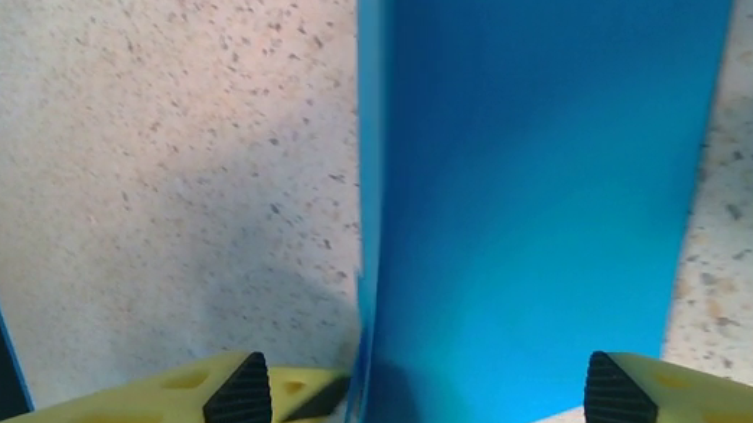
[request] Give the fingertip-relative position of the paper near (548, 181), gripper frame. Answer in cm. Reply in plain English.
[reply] You'd move 2.9 cm to the right, 1.1 cm up and 5.1 cm forward.
